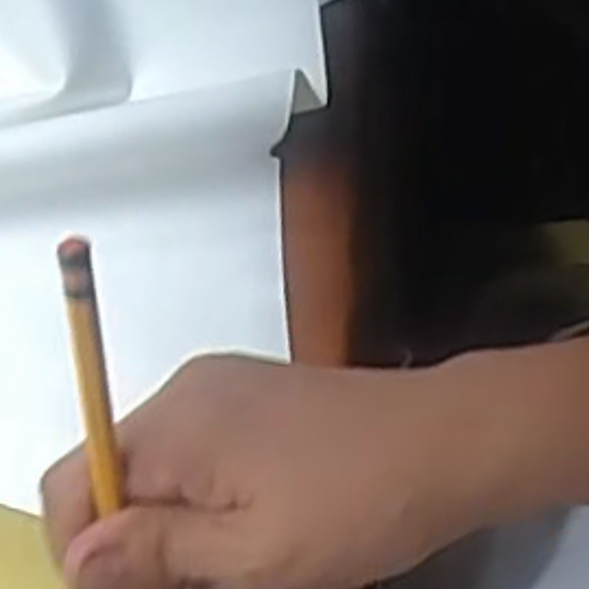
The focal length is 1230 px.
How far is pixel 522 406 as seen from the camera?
35.1 cm

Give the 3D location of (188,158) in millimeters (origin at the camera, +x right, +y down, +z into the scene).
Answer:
(-44, -57, 510)

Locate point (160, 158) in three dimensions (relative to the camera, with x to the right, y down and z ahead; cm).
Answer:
(-5.5, -5.7, 50.8)

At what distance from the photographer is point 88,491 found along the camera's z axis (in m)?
0.338

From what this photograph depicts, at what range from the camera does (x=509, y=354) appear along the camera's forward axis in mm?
372

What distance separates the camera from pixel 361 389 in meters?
0.359

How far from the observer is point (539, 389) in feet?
1.172

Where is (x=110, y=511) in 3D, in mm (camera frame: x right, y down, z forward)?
(-50, 58, 339)

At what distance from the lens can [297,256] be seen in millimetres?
506

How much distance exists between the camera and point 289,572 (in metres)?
0.332

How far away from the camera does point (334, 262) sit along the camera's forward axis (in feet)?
1.649

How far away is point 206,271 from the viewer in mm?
501
